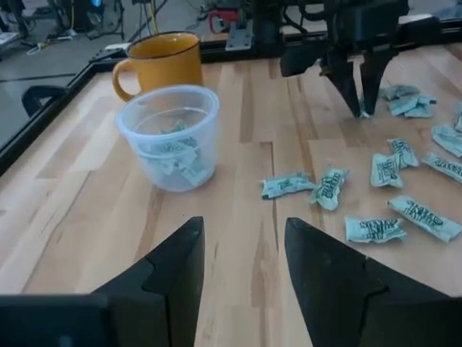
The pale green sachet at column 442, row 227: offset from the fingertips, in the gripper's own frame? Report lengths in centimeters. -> Right by 18.2cm, down by 7.6cm, forward by 13.8cm
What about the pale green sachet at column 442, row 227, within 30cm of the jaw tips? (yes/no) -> Yes
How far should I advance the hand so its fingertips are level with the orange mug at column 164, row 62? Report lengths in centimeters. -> 34.6cm
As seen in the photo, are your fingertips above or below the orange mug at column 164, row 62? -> Below
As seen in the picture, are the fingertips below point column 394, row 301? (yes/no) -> No
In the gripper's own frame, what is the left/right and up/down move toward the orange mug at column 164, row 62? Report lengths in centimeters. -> Left by 8.3cm, up by 5.7cm
